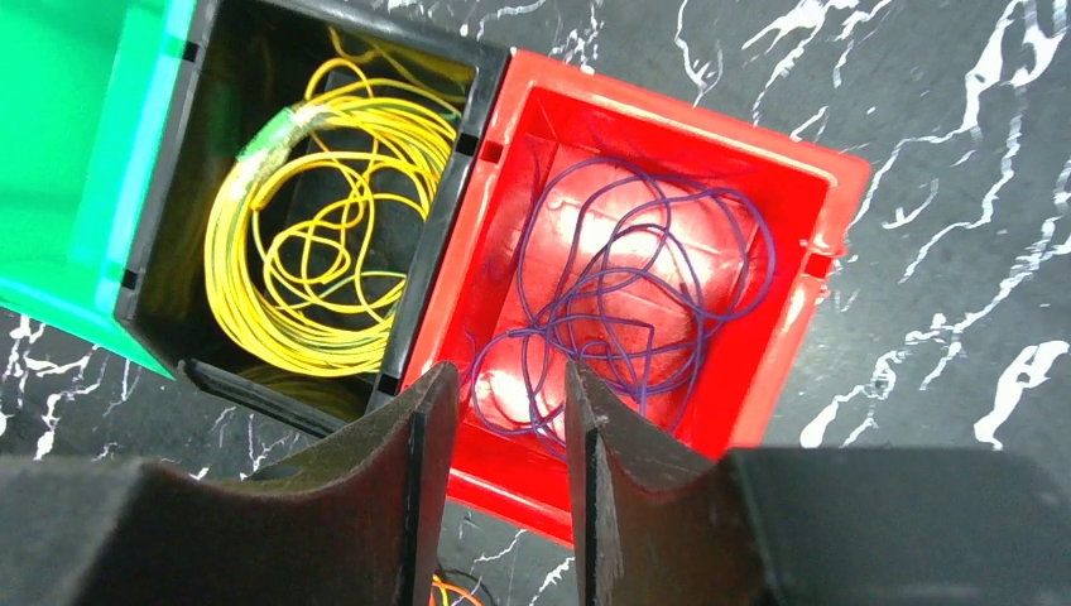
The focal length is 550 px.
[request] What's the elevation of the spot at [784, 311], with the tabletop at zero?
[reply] 7.8 centimetres.
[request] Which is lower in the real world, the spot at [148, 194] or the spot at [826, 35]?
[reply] The spot at [826, 35].
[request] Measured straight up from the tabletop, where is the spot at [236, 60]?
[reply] 6.3 centimetres.
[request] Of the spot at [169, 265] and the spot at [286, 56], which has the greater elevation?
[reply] The spot at [169, 265].
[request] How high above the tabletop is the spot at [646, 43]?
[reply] 0.0 centimetres.
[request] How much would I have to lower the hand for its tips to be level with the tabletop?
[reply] 11.8 centimetres.
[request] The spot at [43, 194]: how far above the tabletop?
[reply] 2.5 centimetres.
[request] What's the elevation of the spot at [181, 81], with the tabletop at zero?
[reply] 8.0 centimetres.
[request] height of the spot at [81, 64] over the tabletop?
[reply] 2.1 centimetres.
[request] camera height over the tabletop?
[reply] 26.2 centimetres.
